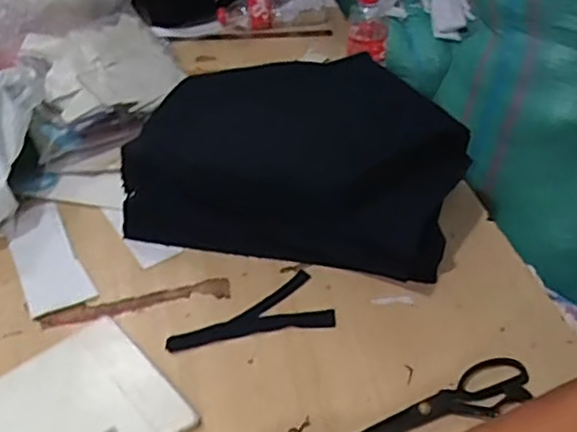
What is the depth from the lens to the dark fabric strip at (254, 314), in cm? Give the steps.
Edge pixels: (166, 339), (335, 313)
Physical size across the line of sight ≈ 20.4 cm
Apparent size = √((335 − 166)² + (339 − 313)²) = 171 px
Focal length ≈ 620 px
Distance = focal length × physical size ÷ apparent size = 620 × 20.4 ÷ 171 = 74.0 cm
